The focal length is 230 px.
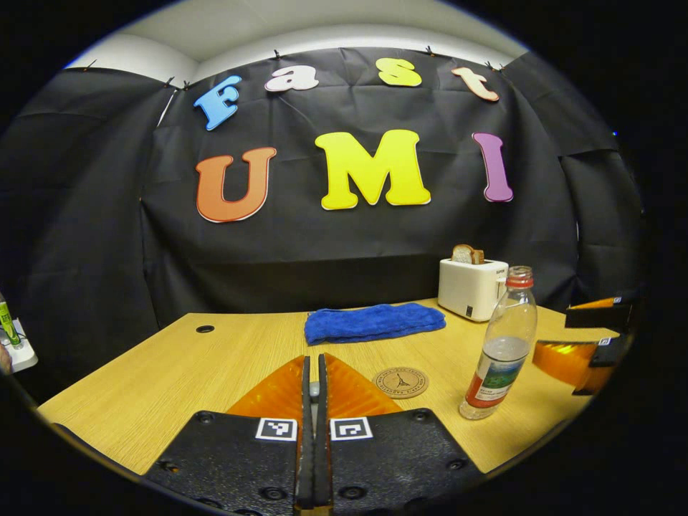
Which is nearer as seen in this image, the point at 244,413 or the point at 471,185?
the point at 244,413

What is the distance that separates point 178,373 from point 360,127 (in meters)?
0.894

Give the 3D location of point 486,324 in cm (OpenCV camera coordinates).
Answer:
(35.7, 17.9, 46.5)

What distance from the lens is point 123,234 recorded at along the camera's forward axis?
0.514 m

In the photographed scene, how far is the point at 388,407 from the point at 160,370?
1.434 ft

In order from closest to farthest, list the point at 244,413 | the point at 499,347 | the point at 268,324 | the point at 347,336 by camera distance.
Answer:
the point at 244,413 → the point at 499,347 → the point at 347,336 → the point at 268,324

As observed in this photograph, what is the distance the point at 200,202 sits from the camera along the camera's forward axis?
2.119 feet

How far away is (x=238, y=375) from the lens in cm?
31.5

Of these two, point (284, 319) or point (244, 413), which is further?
point (284, 319)

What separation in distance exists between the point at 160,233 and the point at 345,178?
0.693m

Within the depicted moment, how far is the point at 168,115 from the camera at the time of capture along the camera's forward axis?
60.8cm

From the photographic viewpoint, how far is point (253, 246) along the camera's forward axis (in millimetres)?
647

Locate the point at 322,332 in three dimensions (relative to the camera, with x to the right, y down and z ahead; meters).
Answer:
(-0.042, 0.180, 0.460)

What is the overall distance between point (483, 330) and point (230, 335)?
2.000 feet

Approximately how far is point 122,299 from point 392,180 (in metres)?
1.002

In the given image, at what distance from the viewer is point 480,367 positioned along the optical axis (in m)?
0.185

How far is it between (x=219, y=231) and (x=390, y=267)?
54.7 centimetres

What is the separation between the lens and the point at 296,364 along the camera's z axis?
120mm

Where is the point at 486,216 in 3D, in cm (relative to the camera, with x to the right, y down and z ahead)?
(48.2, -15.6, 65.1)

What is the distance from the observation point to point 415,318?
502 mm

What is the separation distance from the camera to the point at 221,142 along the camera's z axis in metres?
0.661

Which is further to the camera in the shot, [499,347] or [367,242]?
[367,242]

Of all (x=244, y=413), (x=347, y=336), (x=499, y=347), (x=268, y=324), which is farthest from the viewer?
(x=268, y=324)
